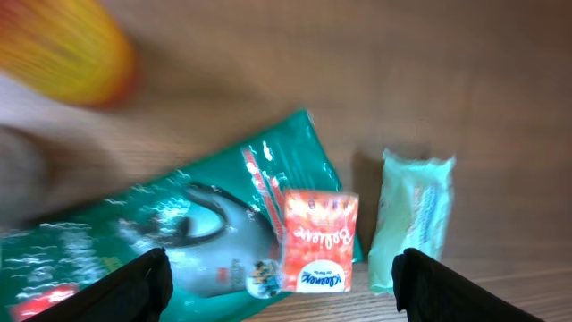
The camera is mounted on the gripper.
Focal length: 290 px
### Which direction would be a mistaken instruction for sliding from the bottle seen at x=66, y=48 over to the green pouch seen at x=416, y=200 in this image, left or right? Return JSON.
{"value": "left"}

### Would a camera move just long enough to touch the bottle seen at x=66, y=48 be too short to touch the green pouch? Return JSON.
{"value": "yes"}

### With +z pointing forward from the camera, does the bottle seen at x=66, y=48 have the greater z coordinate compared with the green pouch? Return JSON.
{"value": "no"}

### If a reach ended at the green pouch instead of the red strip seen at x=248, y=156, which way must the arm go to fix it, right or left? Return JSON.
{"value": "left"}

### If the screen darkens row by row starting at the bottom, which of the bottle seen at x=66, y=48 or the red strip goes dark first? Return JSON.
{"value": "the red strip"}

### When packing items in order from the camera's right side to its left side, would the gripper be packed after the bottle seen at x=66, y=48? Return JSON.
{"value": "no"}

